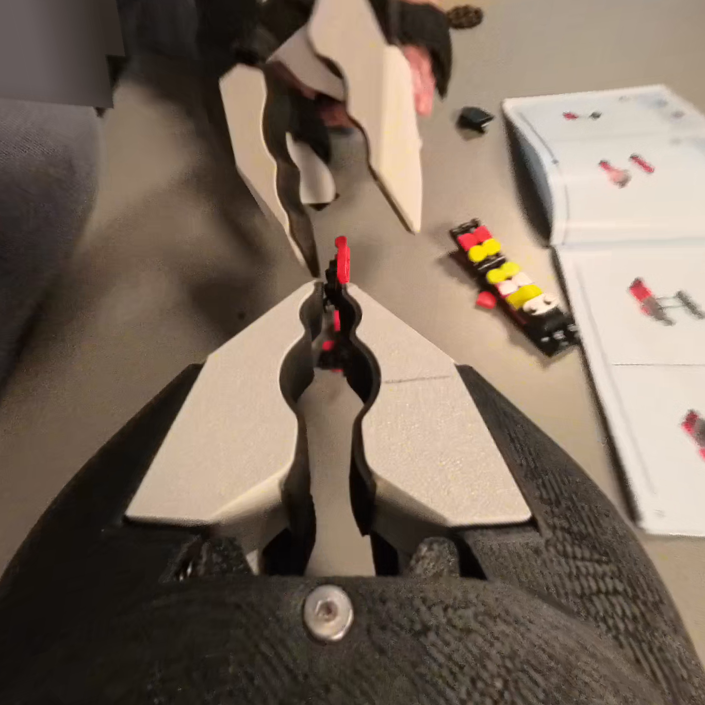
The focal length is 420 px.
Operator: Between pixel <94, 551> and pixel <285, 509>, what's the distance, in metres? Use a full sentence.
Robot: The actual distance between pixel <94, 551> and pixel <285, 509> is close to 0.029 m.
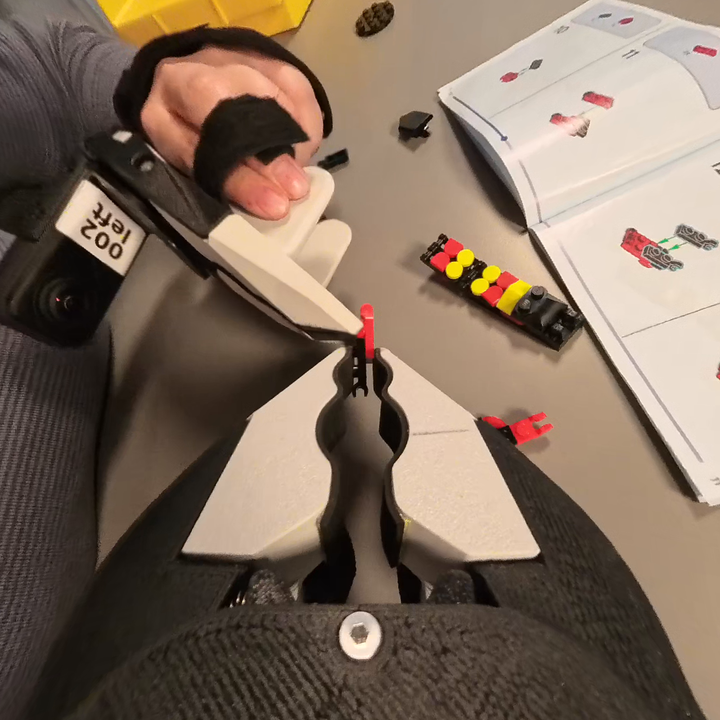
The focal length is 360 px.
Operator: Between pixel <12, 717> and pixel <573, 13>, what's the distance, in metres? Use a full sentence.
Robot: The actual distance between pixel <12, 717> and pixel <573, 13> is close to 0.469 m.
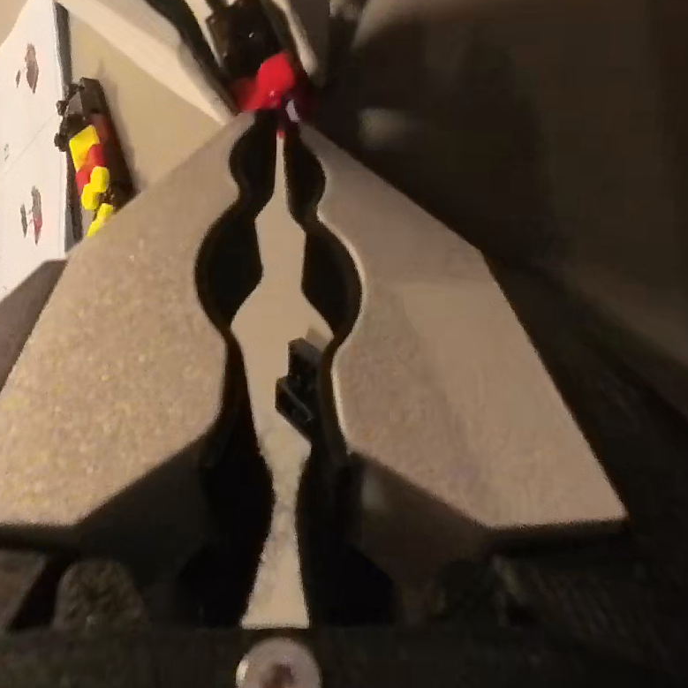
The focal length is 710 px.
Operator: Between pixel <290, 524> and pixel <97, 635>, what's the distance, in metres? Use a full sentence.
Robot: The actual distance between pixel <290, 524> and pixel <97, 635> is close to 0.104 m.
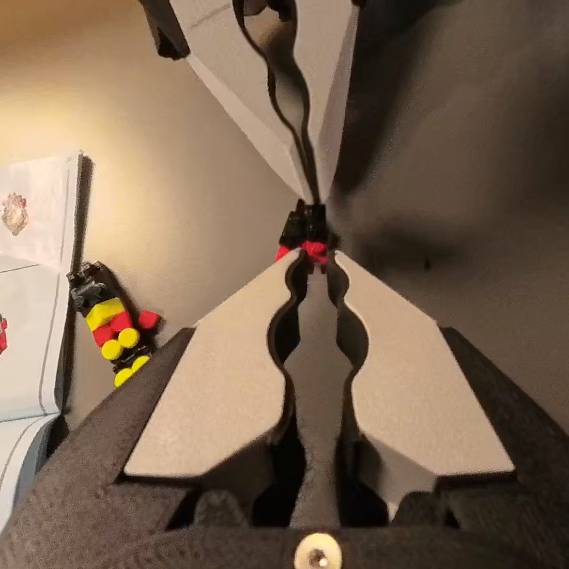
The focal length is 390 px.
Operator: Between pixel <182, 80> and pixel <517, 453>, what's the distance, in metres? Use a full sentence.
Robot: The actual distance between pixel <182, 80> and pixel <517, 453> is close to 0.239 m.
